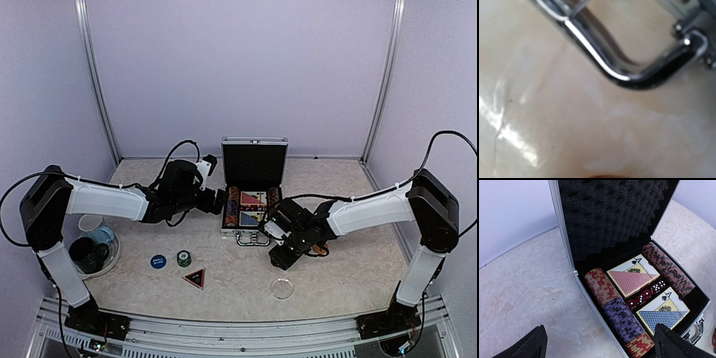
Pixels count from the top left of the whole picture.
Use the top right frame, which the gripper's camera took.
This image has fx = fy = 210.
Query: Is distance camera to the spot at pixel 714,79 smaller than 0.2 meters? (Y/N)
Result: Y
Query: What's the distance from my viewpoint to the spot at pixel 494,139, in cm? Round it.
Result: approximately 9 centimeters
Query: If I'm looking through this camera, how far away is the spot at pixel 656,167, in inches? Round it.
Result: approximately 4 inches
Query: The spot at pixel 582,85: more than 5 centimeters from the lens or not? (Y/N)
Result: Y
